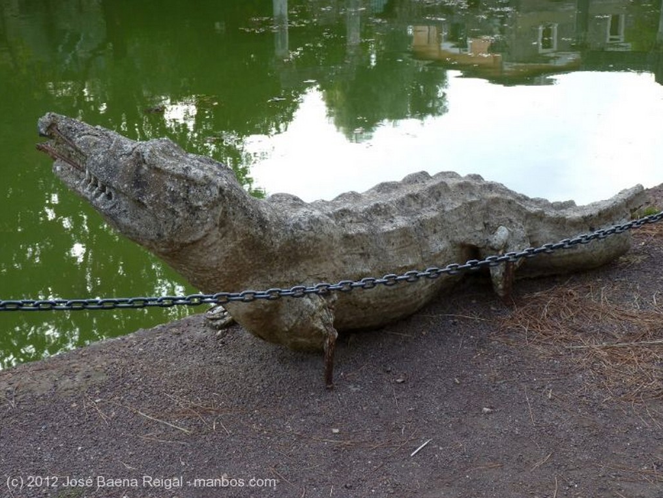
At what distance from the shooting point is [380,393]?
3994 mm

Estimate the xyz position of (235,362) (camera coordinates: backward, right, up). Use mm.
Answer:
(-4292, -536, -633)

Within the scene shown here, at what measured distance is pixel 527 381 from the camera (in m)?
4.02

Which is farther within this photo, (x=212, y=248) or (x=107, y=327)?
(x=107, y=327)

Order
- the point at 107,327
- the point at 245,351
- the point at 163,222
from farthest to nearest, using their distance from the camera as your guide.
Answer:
the point at 107,327 > the point at 245,351 > the point at 163,222

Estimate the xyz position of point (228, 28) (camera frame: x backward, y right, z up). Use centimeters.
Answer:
(-1509, -203, 434)

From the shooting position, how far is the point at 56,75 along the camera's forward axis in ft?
38.8

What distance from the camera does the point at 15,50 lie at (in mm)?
13124

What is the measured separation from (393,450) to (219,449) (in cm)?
82

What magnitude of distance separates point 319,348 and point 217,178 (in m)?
1.15

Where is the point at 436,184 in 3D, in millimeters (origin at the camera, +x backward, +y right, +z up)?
(-4532, 620, 383)

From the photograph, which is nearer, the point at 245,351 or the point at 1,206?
the point at 245,351

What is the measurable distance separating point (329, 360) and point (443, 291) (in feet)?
3.52

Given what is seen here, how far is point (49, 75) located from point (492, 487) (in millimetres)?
10442

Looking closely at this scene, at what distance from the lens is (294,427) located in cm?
375

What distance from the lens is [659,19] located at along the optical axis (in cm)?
1540

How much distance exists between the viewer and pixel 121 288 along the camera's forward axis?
6374 mm

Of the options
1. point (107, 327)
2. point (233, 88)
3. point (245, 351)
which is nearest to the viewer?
point (245, 351)

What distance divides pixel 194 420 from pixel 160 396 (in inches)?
12.2

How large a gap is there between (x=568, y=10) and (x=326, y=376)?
1494cm

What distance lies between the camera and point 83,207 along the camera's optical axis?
25.2 feet

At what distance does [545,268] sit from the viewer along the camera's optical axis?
4.97m

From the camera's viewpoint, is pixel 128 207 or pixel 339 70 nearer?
pixel 128 207
